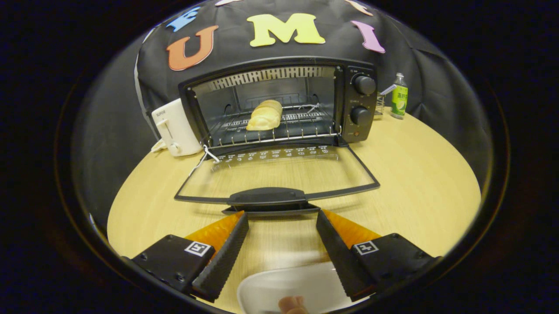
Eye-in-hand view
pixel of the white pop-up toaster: (175,127)
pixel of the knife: Not in view.
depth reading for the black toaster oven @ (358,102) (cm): 18.6
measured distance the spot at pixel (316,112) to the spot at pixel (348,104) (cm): 10.7
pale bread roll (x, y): (264,115)
